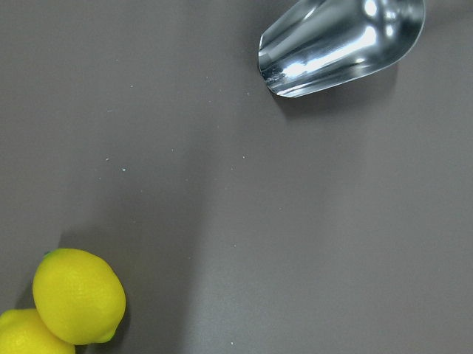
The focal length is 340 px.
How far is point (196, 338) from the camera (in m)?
0.329
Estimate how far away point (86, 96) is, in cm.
33.8
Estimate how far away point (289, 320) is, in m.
0.328
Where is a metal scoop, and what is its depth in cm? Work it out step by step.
Pixel: (327, 43)
Endpoints: (259, 48), (410, 48)
Size in pixels = 410 − 259 = 151 px
Physical size ≈ 13.2 cm
Depth = focal length × physical size ÷ size in pixels = 340 × 13.2 ÷ 151 = 29.7 cm
